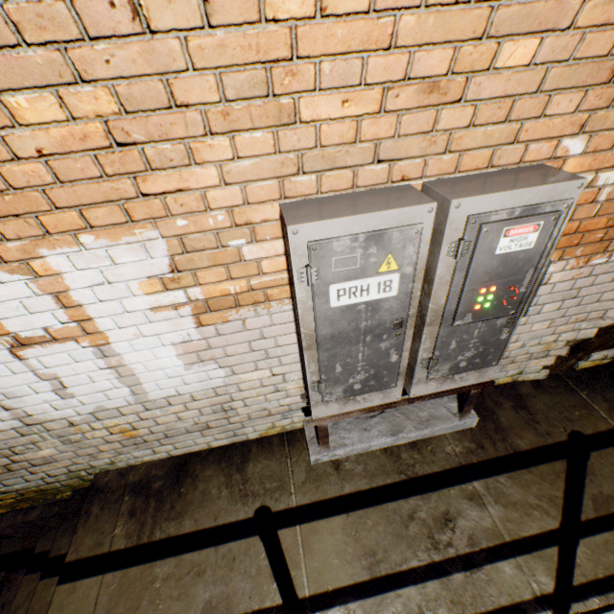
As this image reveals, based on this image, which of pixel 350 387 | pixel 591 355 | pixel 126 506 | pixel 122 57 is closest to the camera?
pixel 122 57

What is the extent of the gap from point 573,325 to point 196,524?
314cm

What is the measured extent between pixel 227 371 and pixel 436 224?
1.47 m

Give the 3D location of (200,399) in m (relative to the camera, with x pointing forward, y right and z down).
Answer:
(2.10, -0.73, 0.63)

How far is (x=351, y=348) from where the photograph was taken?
5.18 ft

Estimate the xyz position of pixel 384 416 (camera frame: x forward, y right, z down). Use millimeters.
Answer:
(2455, 618, 878)

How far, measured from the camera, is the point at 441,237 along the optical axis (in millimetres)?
1296

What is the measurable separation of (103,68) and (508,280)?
1737 mm

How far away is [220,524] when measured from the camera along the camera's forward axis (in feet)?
6.82

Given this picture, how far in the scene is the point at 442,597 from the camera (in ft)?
5.64

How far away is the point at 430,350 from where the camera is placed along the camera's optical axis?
1.74 m

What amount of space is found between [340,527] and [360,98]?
2366 millimetres

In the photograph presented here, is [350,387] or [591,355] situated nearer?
[350,387]

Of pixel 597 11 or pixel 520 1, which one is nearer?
pixel 520 1

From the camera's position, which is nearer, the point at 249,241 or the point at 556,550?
the point at 249,241

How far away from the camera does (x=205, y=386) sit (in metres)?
2.02

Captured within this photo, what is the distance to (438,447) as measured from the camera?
7.72 feet

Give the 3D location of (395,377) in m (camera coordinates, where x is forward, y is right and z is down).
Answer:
(1.81, 0.52, 0.42)

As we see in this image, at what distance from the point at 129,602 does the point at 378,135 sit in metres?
2.82

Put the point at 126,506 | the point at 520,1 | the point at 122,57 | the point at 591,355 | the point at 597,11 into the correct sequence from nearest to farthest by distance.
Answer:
1. the point at 122,57
2. the point at 520,1
3. the point at 597,11
4. the point at 126,506
5. the point at 591,355

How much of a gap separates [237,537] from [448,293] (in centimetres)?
202

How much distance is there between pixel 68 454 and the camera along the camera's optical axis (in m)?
2.21

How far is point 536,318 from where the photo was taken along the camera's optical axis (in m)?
2.24
